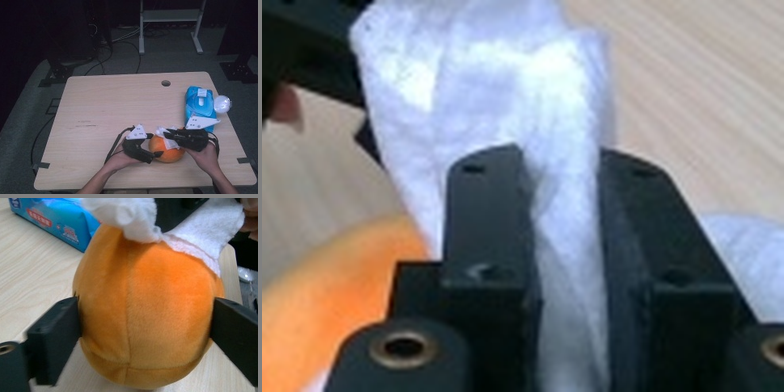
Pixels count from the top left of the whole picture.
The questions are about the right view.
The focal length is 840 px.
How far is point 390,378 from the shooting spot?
63 mm

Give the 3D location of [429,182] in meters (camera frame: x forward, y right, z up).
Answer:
(0.109, -0.012, 0.002)

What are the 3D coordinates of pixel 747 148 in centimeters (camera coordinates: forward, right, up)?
(30.4, 8.0, 1.8)

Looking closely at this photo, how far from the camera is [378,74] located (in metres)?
0.122

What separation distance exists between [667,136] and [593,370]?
0.231m

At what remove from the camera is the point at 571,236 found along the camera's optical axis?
9.5 centimetres

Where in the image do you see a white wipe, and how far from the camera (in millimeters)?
(501, 74), 113 millimeters

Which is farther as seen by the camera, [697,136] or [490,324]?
[697,136]

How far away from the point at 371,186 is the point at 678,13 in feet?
0.517

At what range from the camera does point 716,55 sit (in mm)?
342

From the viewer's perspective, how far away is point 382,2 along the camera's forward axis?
133mm

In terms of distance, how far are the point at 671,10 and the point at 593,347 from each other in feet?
0.989

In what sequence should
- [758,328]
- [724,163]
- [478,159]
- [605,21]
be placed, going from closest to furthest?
[758,328]
[478,159]
[724,163]
[605,21]

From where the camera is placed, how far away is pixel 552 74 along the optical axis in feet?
0.361

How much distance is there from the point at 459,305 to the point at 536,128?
0.126ft

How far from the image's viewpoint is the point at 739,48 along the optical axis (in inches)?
13.56

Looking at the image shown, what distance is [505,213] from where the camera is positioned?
0.275ft

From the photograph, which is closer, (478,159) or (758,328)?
(758,328)
